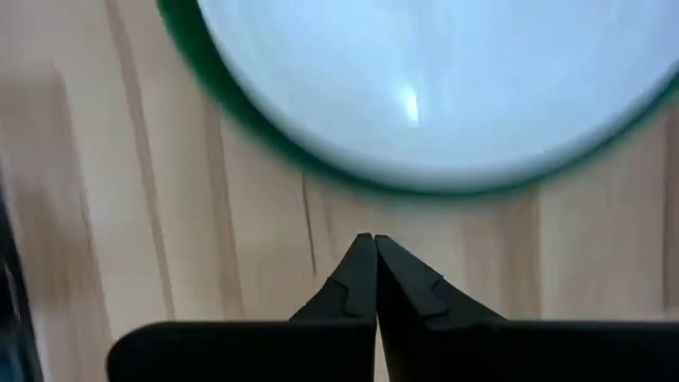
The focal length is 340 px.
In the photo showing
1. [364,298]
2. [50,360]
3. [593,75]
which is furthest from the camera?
[50,360]

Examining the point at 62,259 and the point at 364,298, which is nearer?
the point at 364,298

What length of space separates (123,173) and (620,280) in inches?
11.43

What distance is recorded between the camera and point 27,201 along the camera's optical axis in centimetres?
20.5

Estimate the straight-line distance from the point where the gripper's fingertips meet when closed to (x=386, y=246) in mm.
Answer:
16

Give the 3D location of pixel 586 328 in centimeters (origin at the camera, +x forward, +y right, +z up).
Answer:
(3.5, 2.5, -1.4)

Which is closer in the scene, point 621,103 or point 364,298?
point 364,298

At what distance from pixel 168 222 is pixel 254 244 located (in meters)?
0.053

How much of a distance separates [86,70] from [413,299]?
224 millimetres

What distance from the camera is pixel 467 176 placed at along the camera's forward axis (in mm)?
187

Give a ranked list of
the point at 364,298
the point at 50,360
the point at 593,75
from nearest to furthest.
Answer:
the point at 364,298, the point at 593,75, the point at 50,360

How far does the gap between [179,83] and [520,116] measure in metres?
0.188

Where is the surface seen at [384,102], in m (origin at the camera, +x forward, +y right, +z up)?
(0.182, 0.021, 0.048)

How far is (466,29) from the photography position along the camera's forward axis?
177mm

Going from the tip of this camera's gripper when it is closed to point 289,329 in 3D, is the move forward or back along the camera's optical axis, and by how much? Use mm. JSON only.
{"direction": "back", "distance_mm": 74}

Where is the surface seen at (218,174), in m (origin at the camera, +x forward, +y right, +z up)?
(0.196, -0.072, 0.010)

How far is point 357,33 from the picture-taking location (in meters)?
0.178

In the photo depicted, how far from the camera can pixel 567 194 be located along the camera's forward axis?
0.609 ft

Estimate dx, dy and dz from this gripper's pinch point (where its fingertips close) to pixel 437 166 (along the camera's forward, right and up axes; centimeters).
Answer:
(7.8, 4.0, 3.3)

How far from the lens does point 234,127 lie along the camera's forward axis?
0.192 meters

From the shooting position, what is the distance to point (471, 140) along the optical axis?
0.184m

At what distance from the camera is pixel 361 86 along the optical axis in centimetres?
18.1

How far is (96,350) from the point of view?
8.44 inches

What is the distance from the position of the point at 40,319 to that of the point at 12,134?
11.5 centimetres

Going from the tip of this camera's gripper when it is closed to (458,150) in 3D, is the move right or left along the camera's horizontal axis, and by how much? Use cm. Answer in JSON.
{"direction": "right", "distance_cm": 5.2}

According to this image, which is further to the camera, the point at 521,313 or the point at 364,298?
the point at 521,313

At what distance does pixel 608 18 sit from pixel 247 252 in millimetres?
230
